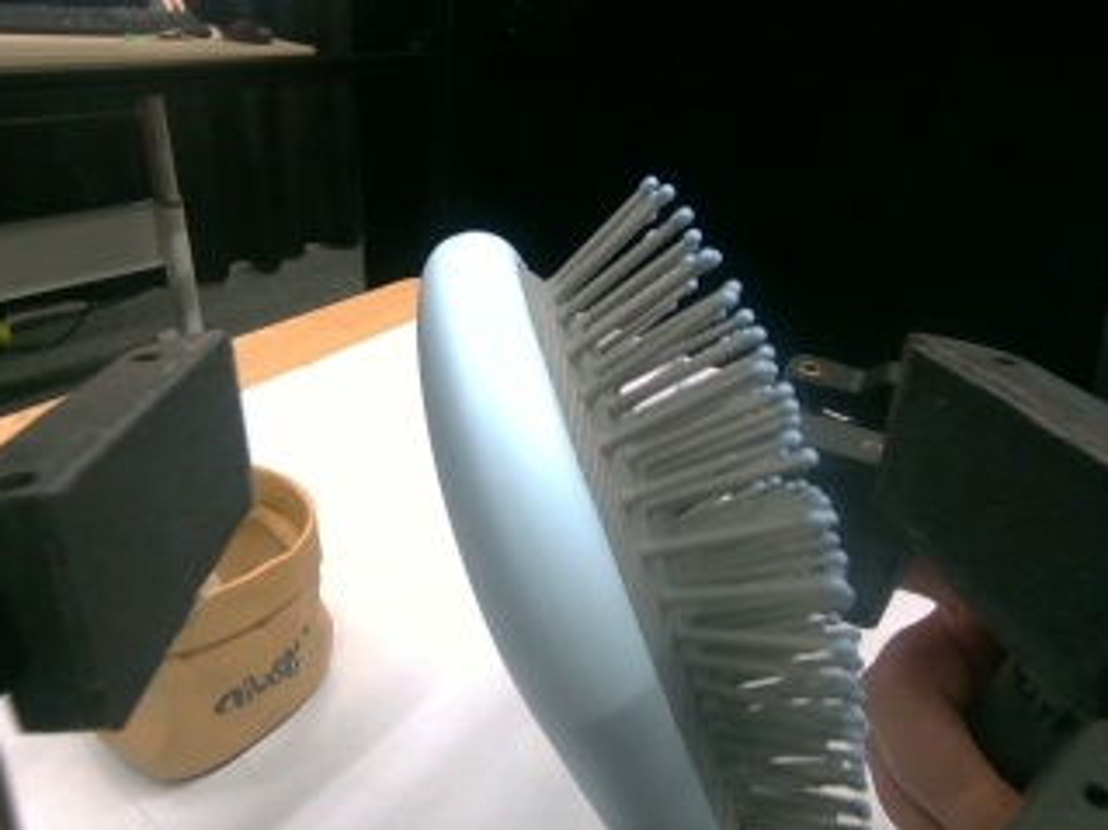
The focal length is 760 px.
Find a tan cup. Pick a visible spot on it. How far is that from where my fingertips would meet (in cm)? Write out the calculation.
Where the fingertips would meet: pixel (563, 385), depth ≈ 10.8 cm
Tan cup: pixel (237, 651), depth ≈ 24.1 cm
Ahead = object depth - fingertip depth = 24.1 - 10.8 = 13.3 cm
Right of the fingertips ≈ -9.8 cm
Down from the fingertips ≈ 7.9 cm
Straight-line distance = √(ahead² + right² + down²) = √(13.3² + (-9.8)² + 7.9²) = 18.3 cm
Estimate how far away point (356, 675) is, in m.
0.30
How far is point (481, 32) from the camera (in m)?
1.41
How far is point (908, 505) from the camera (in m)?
0.09
